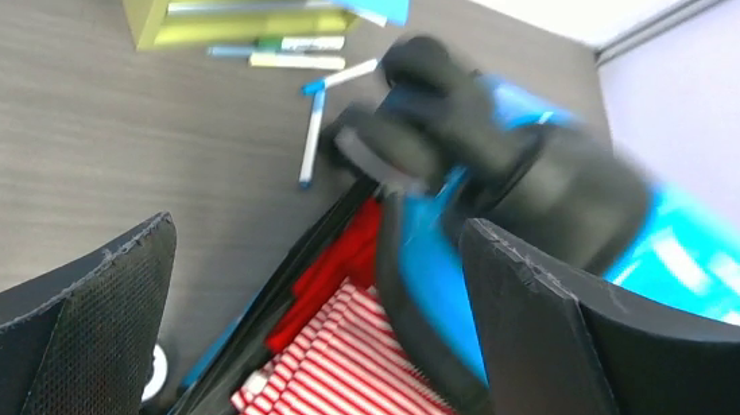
vertically in the picture, does the red-and-white striped garment at pixel <340, 410> go down or up to reach the red cloth at pixel <349, 258>?
=> up
To line up with the red cloth at pixel <349, 258>, does the gripper go right or left?
=> right
Advancing 400 mm: do the gripper fingertips pass the red cloth at pixel <349, 258>? Return a boolean.
=> true
